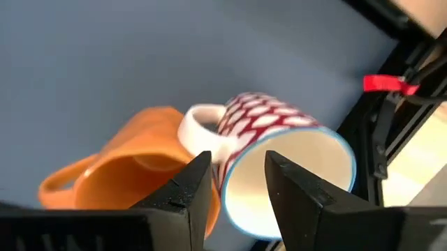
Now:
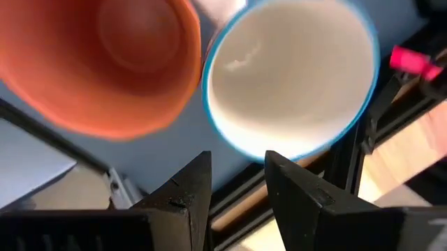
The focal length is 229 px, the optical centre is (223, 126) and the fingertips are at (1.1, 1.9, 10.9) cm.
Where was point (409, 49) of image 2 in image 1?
[380, 74]
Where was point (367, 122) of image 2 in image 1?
[373, 150]
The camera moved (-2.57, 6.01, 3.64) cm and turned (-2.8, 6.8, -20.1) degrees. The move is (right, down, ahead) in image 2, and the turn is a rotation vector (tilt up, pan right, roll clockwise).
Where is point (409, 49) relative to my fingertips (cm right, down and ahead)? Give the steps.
Same point in image 1: (380, 74)
Lens distortion: small
Without the rotation = (380, 74) rotated by (2.8, -6.8, 20.1) degrees = (353, 116)
Shift in y = 116 - 49 = 67 px
Pixels from centre = 116 - 126 = -10 px
Depth = (focal length × move down - pixels from centre × move ahead) / shift = (229 × 6.01 - (-10) × 3.64) / 67 = (1376.29 - (-36.4)) / 67 = 1412.69 / 67 = 21.1 cm
Right of the camera ≈ 17.4 cm
Down from the camera ≈ -7.3 cm
From the fingertips = (right, down, depth) - fingertips = (17.4, -7.3, 21.1) - (1.1, 1.9, 10.9) = (16.3, -9.2, 10.2) cm
Between the fingers? no
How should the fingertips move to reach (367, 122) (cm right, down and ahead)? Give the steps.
Same point in image 1: (373, 150)
Lens distortion: small
Without the rotation = (373, 150) rotated by (2.8, -6.8, 20.1) degrees = (322, 180)
Shift in y = 180 - 122 = 58 px
Pixels from centre = 180 - 126 = 54 px
Depth = (focal length × move down - pixels from centre × move ahead) / shift = (229 × 6.01 - 54 × 3.64) / 58 = (1376.29 - 196.56) / 58 = 1179.73 / 58 = 20.3 cm
Right of the camera ≈ 13.0 cm
Down from the camera ≈ -0.4 cm
From the fingertips = (right, down, depth) - fingertips = (13.0, -0.4, 20.3) - (1.1, 1.9, 10.9) = (11.9, -2.3, 9.4) cm
Between the fingers? no
